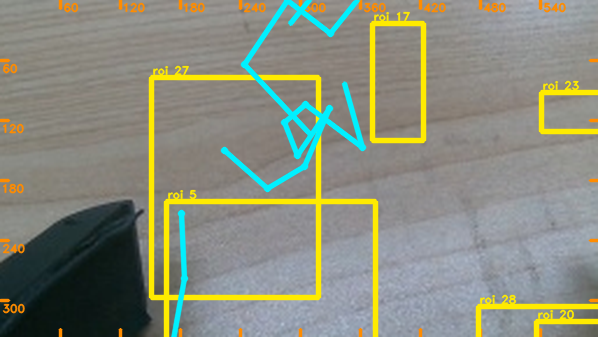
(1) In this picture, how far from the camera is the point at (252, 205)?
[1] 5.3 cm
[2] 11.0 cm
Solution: [2] 11.0 cm
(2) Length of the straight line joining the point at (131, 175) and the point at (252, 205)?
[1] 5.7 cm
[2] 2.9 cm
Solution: [2] 2.9 cm
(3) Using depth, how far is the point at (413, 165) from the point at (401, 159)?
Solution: 0.3 cm.
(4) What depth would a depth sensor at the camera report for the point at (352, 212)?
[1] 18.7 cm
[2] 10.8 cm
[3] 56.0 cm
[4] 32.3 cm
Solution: [2] 10.8 cm
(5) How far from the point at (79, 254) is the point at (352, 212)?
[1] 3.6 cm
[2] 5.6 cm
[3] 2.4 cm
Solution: [2] 5.6 cm
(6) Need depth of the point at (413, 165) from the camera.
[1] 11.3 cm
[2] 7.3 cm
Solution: [1] 11.3 cm
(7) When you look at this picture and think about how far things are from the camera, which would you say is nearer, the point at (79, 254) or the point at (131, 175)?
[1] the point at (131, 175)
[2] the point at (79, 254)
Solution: [2] the point at (79, 254)
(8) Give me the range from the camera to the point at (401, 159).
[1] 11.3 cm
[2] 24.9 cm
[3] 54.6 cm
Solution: [1] 11.3 cm
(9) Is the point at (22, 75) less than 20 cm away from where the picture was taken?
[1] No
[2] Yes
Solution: [2] Yes
